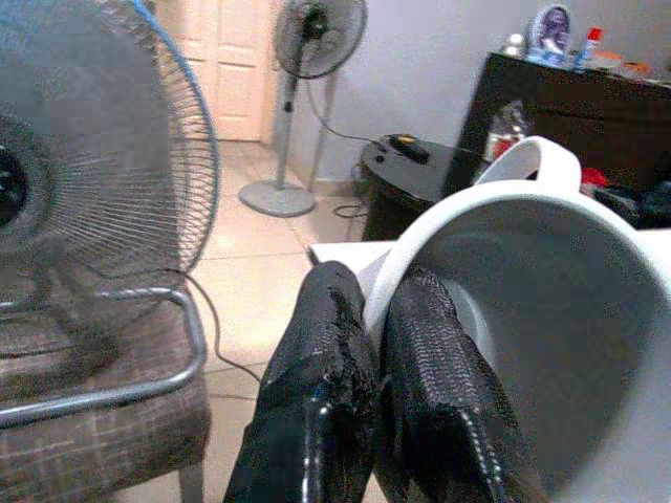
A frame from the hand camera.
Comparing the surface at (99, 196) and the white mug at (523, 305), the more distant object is the surface at (99, 196).
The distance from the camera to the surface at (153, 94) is 44.4 centimeters.
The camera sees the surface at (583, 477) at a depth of 9.5 centimeters.
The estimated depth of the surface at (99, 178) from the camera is 45.8 centimeters.
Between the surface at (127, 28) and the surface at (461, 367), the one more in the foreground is the surface at (461, 367).
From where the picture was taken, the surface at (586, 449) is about 9.8 centimeters away.
